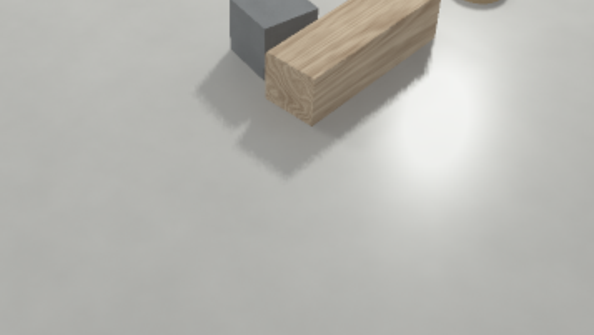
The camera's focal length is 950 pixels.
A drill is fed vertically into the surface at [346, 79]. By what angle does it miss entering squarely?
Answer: 90 degrees
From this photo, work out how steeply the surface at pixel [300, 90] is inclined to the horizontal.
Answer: 90 degrees
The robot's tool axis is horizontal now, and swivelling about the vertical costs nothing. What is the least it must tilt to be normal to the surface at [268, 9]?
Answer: 90 degrees
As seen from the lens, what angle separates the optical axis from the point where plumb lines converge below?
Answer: 46 degrees
